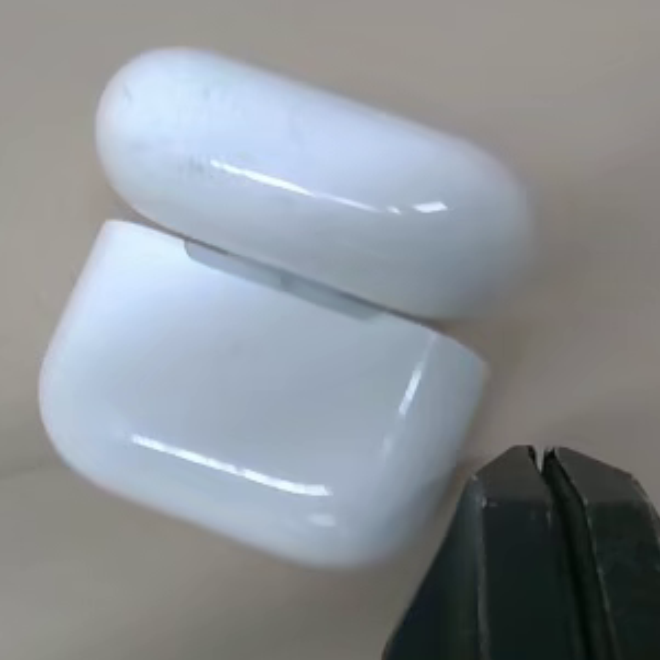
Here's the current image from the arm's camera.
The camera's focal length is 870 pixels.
[INFO] the earbud located at column 248, row 382 grip opening: 0.047 metres
[INFO] the earbud located at column 248, row 382 distance from viewpoint: 0.094 metres
